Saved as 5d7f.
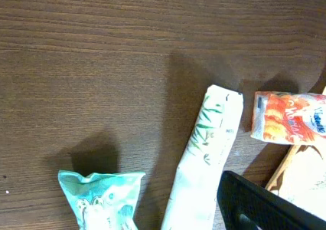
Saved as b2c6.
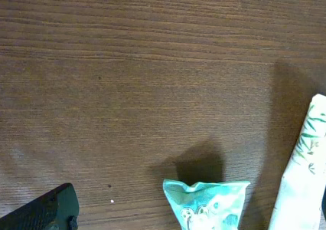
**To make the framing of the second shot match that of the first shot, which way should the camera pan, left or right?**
right

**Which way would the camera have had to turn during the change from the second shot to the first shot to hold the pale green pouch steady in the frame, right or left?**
left

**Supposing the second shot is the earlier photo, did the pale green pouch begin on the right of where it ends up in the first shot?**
yes

